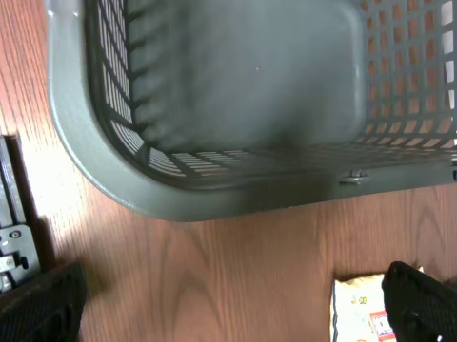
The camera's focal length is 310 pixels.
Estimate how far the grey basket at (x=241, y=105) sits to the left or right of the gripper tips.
Right: 1.4 centimeters
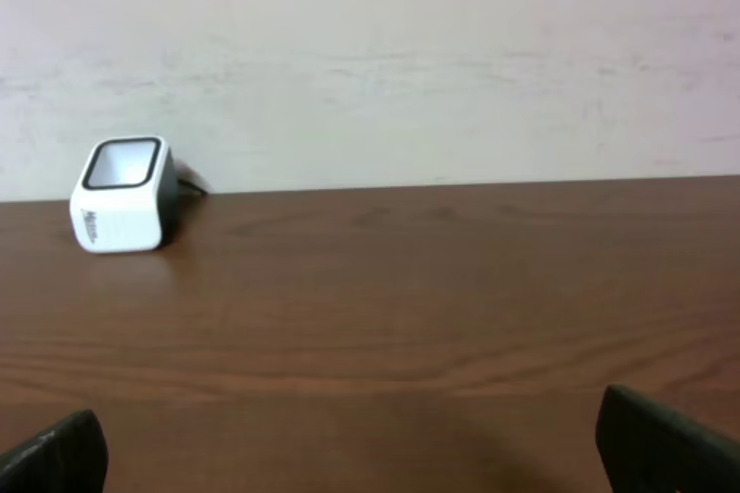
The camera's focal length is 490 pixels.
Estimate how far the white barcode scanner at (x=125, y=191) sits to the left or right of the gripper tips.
Left: 21.1 centimeters
